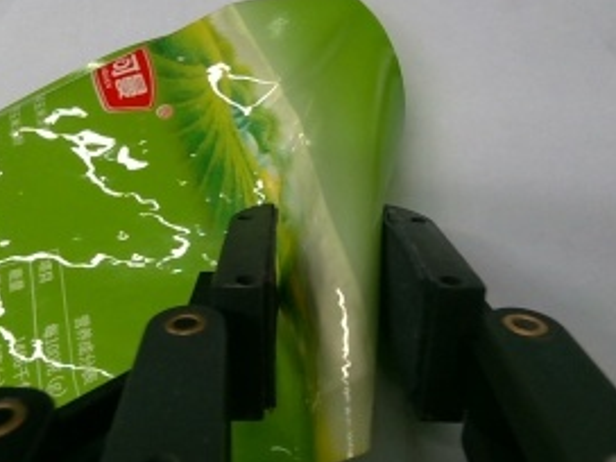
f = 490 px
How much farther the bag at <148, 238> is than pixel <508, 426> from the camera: 2.0 inches.
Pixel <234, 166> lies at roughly 4.6 inches from the camera.
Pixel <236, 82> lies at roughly 5.0 inches from the camera.
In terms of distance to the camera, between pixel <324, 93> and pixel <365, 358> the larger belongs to pixel <324, 93>.
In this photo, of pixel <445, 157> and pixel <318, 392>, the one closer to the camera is pixel <318, 392>.
